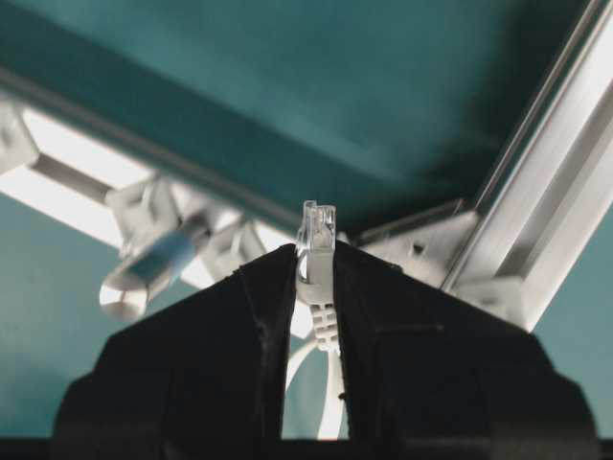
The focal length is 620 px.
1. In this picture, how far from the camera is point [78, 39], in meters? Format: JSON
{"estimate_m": 0.219}
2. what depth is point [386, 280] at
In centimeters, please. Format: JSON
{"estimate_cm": 11.2}
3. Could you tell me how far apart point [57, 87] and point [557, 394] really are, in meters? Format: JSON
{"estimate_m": 0.203}
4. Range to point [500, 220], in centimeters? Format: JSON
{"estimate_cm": 18.6}
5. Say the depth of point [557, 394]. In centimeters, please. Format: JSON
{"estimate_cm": 7.3}
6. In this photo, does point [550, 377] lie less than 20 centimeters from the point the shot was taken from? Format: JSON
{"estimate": true}
